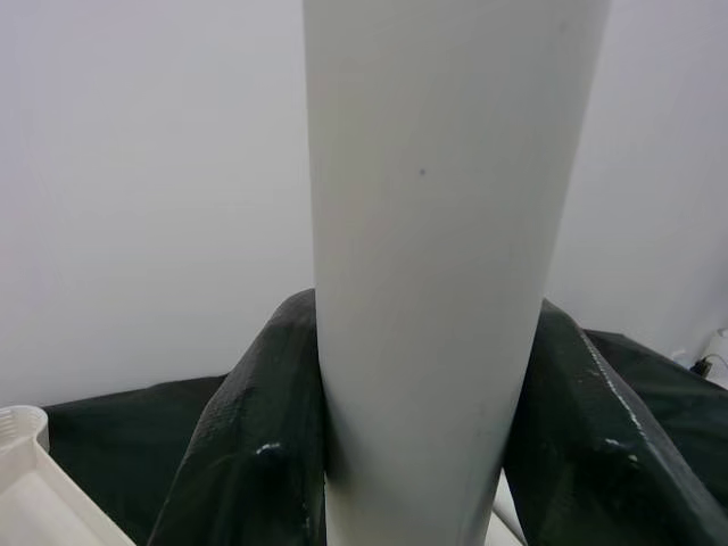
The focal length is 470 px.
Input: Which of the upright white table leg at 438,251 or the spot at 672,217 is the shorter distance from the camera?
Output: upright white table leg at 438,251
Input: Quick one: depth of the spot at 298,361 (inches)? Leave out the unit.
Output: 2.5
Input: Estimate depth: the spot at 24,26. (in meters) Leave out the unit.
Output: 0.322
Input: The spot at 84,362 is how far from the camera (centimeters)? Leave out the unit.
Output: 43.2
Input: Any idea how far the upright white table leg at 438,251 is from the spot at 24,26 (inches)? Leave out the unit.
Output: 16.0
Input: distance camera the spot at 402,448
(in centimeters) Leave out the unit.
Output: 6.5
